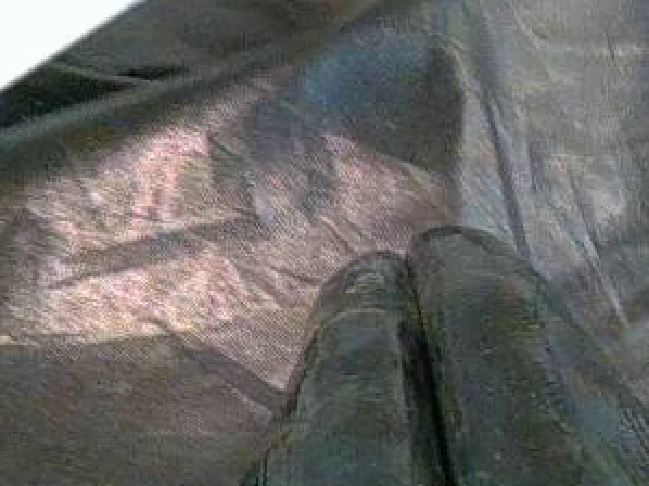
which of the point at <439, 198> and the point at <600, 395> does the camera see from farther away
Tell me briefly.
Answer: The point at <439, 198>, by depth.
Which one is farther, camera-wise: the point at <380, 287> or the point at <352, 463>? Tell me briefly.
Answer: The point at <380, 287> lies farther out.
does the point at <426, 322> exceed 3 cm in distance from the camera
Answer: Yep.
